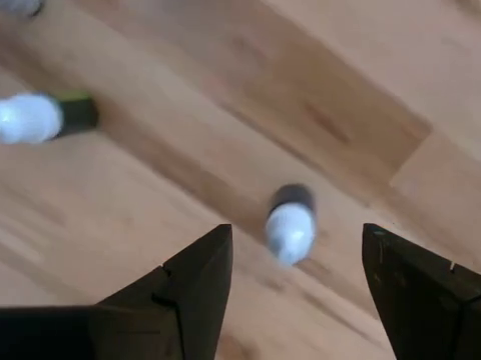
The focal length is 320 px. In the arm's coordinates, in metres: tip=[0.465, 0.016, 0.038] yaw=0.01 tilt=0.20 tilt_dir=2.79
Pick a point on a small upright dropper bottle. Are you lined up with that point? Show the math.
Small upright dropper bottle: at (289, 222)
Where the gripper would land: (301, 235)
Gap right in the image ≈ -0.005 m
Gap up in the image ≈ 0.003 m
Image right, in the arm's axes = (cos(yaw), sin(yaw)) = (cos(0.01), sin(0.01)) = (1.000, 0.010)
Image up, in the arm's axes = (-sin(yaw), cos(yaw)) = (-0.010, 1.000)
Move = gap right × image right + gap up × image up = -0.005 × (1.000, 0.010) + 0.003 × (-0.010, 1.000) = (-0.005, 0.003) m
Goal = tip + move = (0.465, 0.016) + (-0.005, 0.003) = (0.460, 0.019) m
Length of the move = √((-0.005)² + 0.003²) = 0.006 m
Lined up (within 0.02 m)? 0.006 < 0.02, so yes
